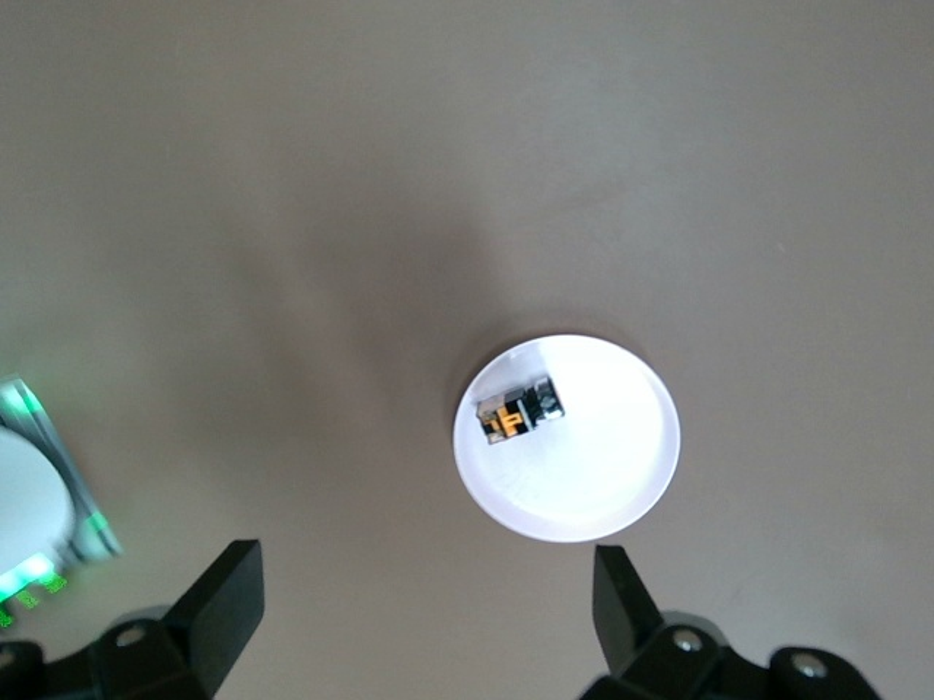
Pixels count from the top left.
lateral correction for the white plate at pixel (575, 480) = right
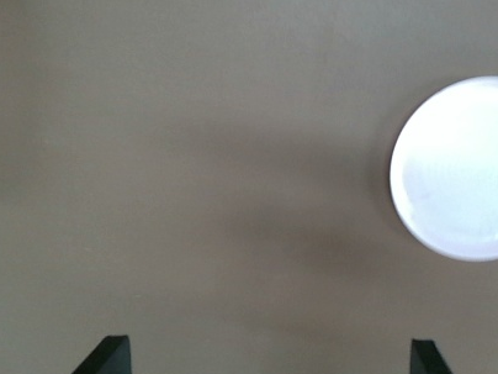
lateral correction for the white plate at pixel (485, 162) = right
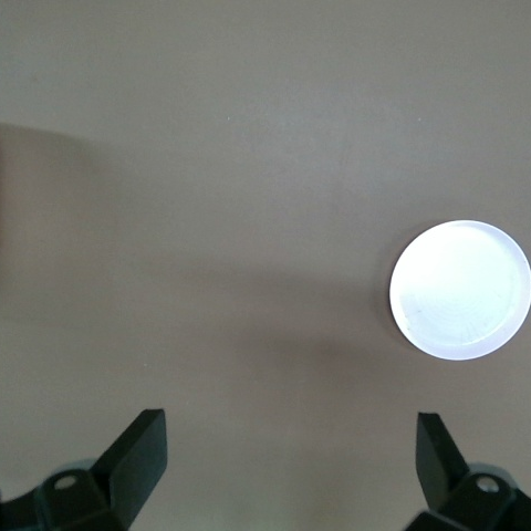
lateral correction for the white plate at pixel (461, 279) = right
